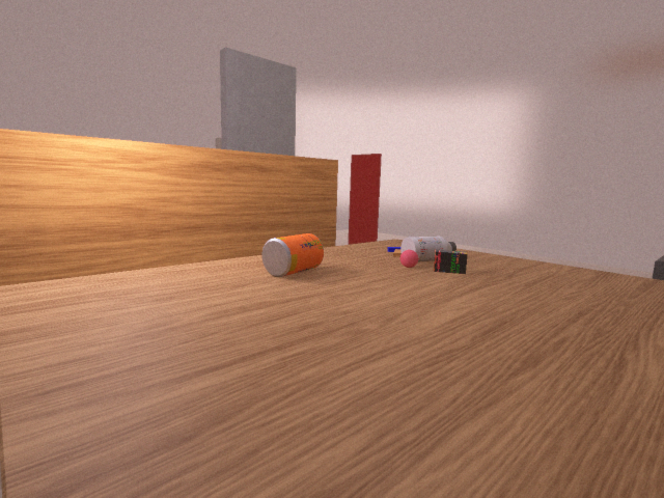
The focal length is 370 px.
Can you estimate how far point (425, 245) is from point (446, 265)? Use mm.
95mm
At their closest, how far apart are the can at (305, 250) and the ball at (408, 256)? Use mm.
176mm
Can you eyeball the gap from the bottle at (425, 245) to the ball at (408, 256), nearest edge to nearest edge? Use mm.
19mm
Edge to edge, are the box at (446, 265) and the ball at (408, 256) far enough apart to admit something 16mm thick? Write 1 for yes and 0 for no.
1
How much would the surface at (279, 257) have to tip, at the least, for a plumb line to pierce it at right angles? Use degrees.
90°
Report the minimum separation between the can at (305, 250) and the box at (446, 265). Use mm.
235mm
